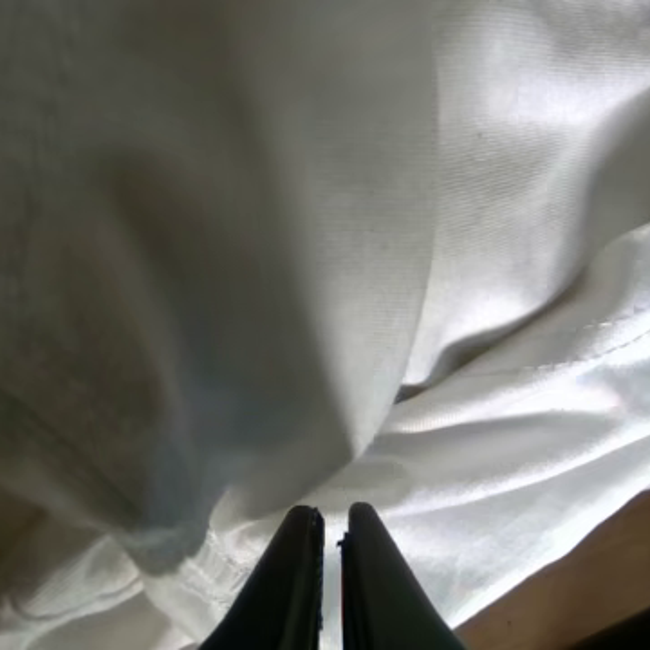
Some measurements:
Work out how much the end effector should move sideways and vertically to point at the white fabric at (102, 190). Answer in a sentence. The lateral and vertical move bringing the gripper in line with the white fabric is 33 millimeters to the left and 51 millimeters up.
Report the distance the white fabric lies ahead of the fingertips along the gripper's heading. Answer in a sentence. The along-axis distance from the fingertips to the white fabric works out to 21 millimeters.
